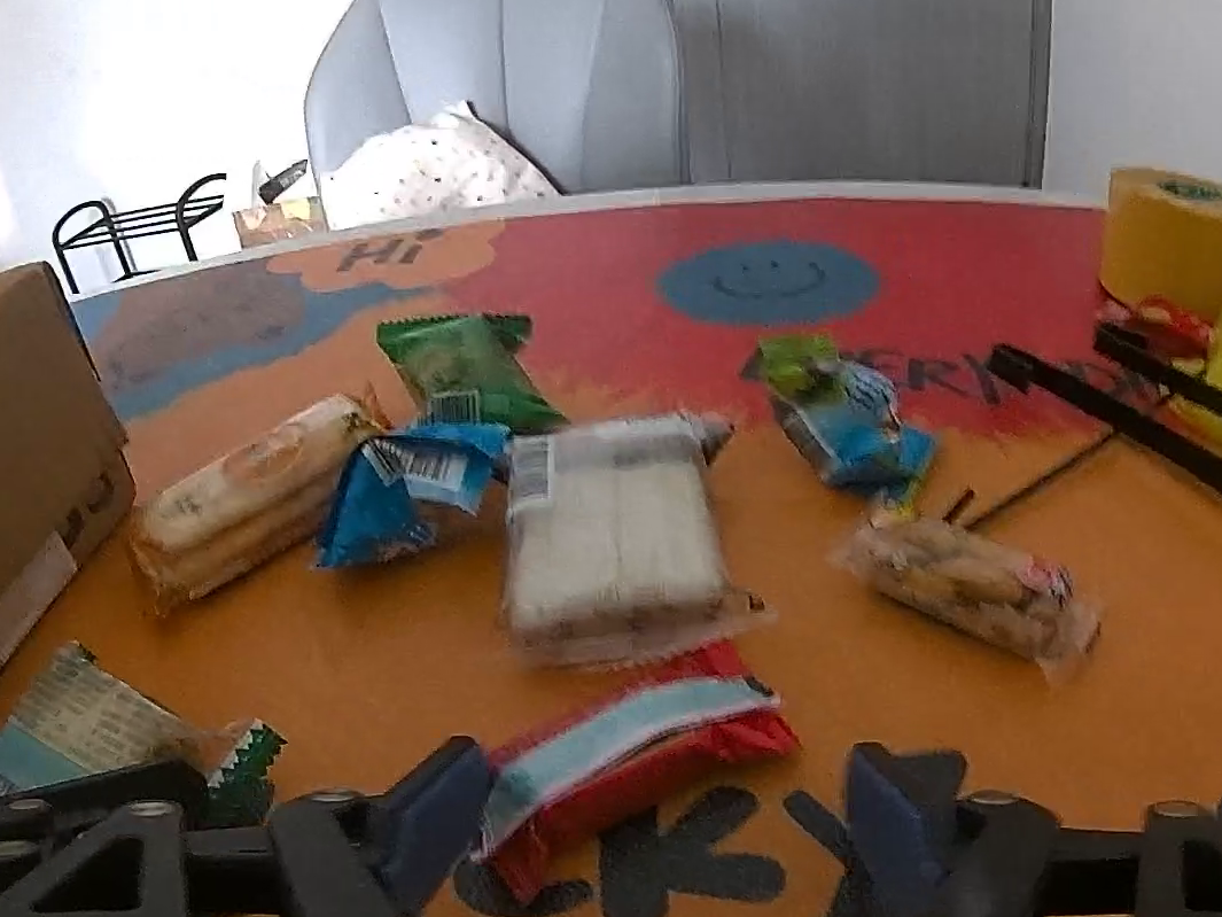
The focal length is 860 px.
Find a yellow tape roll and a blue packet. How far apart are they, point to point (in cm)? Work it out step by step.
Yellow tape roll: at (1191, 240), depth ≈ 27.6 cm
Blue packet: at (419, 468), depth ≈ 22.1 cm
Gap across the image ≈ 29.2 cm
Depth gap = 27.6 − 22.1 = 5.5 cm
Total distance = √(gap across the image² + depth gap²) = √(29.2² + 5.5²) = 29.7 cm
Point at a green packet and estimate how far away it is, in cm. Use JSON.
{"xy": [458, 364], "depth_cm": 26.6}
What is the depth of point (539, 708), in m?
0.197
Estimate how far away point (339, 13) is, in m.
1.587
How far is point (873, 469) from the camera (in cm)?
23.4
